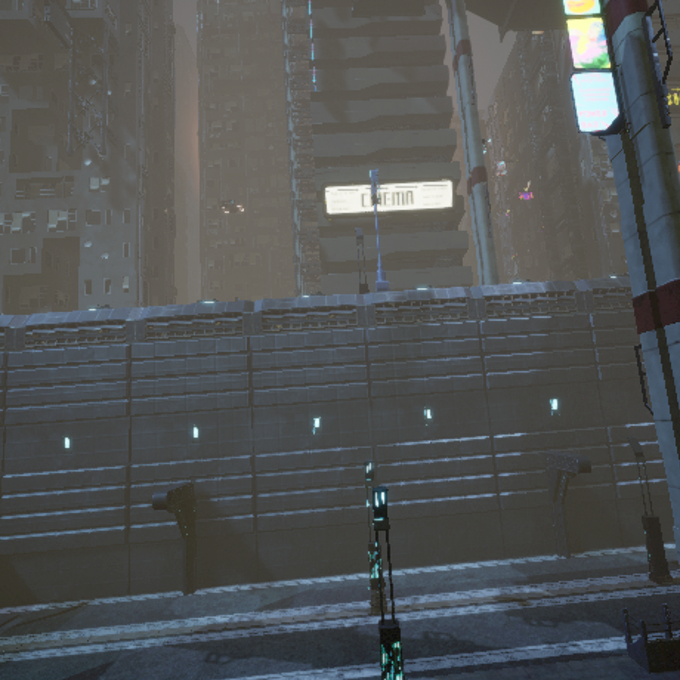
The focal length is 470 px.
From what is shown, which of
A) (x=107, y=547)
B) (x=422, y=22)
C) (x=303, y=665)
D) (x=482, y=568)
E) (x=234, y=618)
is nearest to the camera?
(x=303, y=665)

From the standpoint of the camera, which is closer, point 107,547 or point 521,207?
point 107,547

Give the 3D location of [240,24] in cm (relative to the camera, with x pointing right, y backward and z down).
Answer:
(-1480, -7273, -4775)

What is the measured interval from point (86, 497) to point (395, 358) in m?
16.4

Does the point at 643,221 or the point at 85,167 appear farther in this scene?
the point at 85,167

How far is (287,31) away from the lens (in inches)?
1796

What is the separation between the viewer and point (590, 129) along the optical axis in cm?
1318

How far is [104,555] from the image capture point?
2339 centimetres

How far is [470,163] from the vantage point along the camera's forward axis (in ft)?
97.5

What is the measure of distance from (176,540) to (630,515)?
22.4m

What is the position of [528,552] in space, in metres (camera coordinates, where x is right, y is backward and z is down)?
(9.36, -22.74, 10.47)

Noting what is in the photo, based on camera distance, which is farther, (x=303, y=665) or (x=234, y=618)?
(x=234, y=618)

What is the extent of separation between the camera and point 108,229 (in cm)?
4116

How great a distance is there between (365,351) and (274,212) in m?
48.1

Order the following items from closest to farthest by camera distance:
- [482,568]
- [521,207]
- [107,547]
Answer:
[482,568] → [107,547] → [521,207]

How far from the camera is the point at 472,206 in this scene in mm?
30017

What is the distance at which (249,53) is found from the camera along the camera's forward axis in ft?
236

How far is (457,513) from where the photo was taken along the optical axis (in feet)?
75.3

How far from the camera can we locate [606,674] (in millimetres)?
12255

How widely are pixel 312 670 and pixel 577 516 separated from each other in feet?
50.6

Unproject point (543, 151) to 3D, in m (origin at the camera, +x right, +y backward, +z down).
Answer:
(19.22, -43.12, -17.73)

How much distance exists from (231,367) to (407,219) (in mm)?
21226

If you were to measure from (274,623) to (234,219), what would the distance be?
61.2 m
